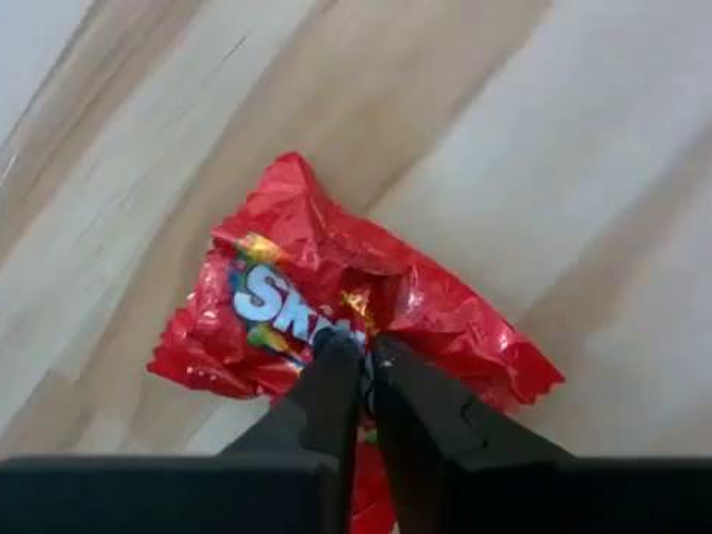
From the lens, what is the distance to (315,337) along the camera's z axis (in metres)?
0.110

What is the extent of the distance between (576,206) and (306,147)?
6.7cm

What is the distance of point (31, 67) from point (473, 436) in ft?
0.427

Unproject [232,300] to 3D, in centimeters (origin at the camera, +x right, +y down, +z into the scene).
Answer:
(-2.9, 0.8, 11.2)

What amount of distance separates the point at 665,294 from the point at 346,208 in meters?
0.082

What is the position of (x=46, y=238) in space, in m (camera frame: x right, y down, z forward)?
(-0.082, -0.008, 0.121)

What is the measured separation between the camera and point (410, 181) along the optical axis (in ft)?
0.390

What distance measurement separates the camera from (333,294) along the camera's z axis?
11.0 centimetres

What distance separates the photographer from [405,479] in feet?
0.256

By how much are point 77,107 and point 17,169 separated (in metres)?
0.024

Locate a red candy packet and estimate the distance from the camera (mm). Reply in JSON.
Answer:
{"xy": [287, 303], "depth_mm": 111}

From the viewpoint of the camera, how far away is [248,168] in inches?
4.65

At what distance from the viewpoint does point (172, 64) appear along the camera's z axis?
0.374 feet

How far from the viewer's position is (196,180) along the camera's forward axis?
0.119m

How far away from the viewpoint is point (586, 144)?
0.117 m
